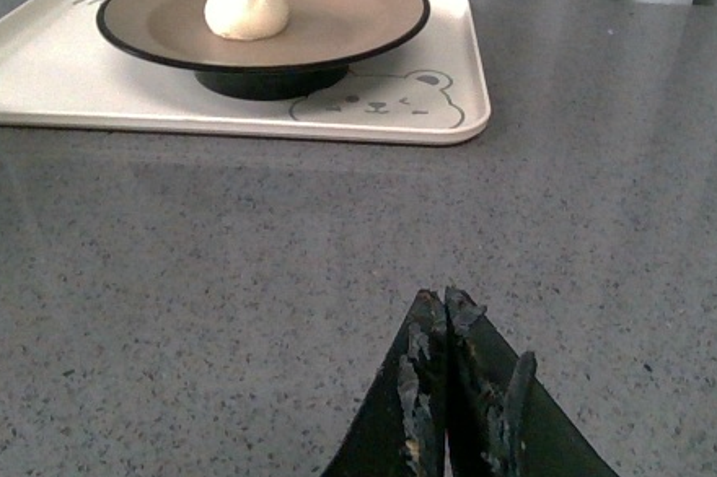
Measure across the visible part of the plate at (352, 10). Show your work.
Actual size ≈ 20.7 cm
Edge pixels: (98, 27), (422, 27)
Size in pixels = 422 - 98 = 324 px
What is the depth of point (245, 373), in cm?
24.8
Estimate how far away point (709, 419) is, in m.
0.234
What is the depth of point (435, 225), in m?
0.329
